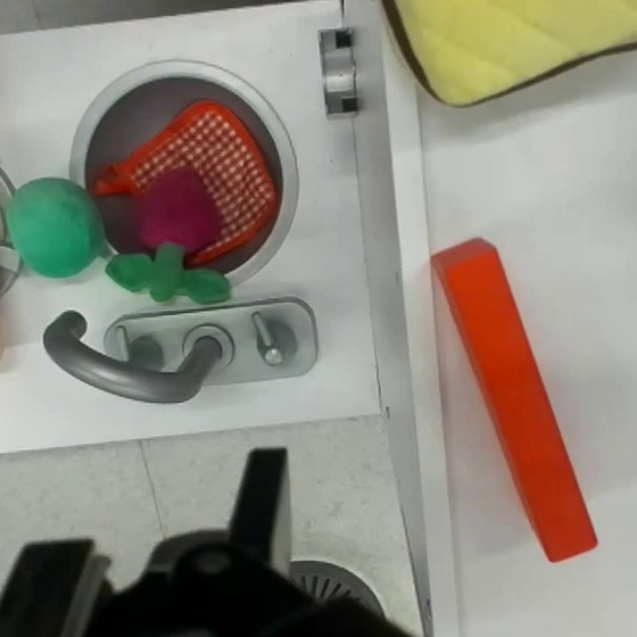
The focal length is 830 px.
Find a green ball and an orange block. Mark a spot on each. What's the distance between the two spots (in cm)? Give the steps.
Green ball: at (55, 222), depth ≈ 55.1 cm
Orange block: at (469, 265), depth ≈ 21.8 cm
Difference across the image ≈ 24.6 cm
Depth difference = 55.1 - 21.8 = 33.3 cm
Straight-line distance = √(difference across the image² + depth difference²) = √(24.6² + 33.3²) = 41.4 cm
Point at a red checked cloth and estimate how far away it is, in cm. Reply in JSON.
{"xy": [206, 142], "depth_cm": 62.3}
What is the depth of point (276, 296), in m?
0.625
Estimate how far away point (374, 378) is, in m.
0.642
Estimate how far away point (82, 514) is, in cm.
113.8
